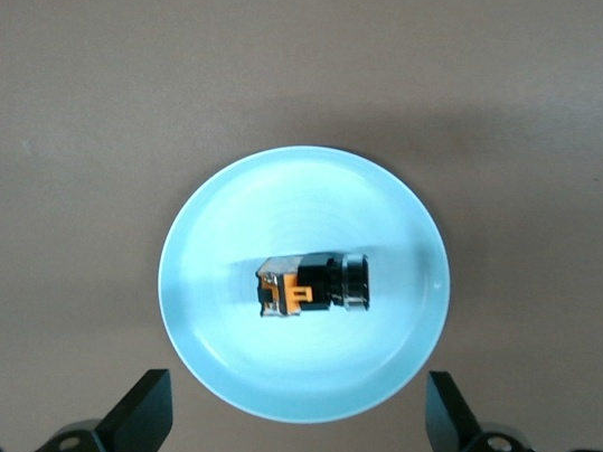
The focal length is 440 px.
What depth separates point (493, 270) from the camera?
0.288m

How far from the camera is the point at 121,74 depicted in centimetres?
27.2

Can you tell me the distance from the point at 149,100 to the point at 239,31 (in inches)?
2.76

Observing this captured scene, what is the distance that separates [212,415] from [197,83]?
231 mm

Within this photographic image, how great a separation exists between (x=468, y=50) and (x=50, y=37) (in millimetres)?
254

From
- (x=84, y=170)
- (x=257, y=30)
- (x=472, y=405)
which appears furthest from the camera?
(x=472, y=405)

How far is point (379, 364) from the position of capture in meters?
0.297

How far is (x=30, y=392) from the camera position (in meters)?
0.318

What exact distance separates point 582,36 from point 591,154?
0.242 feet

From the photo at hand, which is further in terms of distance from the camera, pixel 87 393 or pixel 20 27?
pixel 87 393

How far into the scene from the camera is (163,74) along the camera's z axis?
10.68 inches

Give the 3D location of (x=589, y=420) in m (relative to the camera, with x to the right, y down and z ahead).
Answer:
(0.215, 0.145, 0.308)

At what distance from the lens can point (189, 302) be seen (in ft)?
0.952

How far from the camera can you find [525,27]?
25.8cm

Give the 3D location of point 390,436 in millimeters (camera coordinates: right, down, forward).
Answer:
(67, 157, 316)

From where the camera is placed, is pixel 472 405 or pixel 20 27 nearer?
pixel 20 27

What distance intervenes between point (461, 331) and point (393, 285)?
63 mm

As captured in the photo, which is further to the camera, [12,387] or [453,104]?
[12,387]

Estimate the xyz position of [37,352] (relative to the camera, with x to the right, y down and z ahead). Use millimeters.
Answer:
(-185, 89, 311)

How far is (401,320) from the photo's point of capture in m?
0.290

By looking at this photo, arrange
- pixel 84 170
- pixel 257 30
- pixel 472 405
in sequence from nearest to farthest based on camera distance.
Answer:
pixel 257 30 → pixel 84 170 → pixel 472 405

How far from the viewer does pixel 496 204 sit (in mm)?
279

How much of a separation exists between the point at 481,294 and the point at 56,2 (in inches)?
12.82
